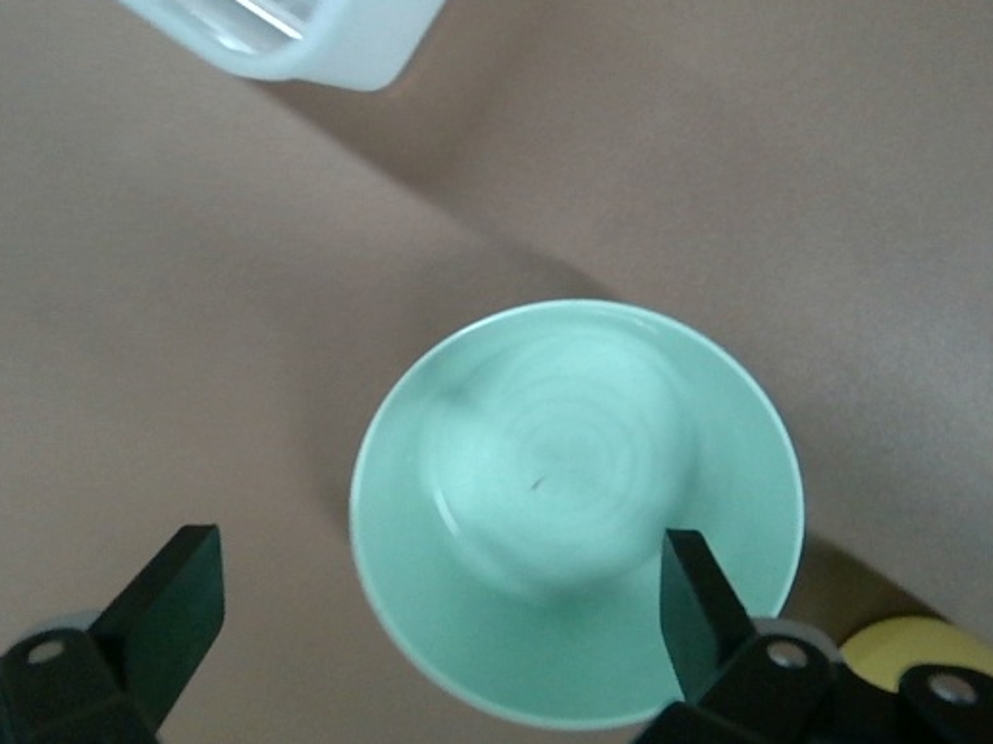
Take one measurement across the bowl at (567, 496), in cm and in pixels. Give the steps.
True span ≈ 12.2 cm
Opposite edges: (421, 672), (726, 353)
Apparent span = √((726 − 421)² + (672 − 353)²) = 441 px
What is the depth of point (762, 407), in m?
0.21
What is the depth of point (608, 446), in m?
0.24
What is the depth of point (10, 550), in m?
0.26
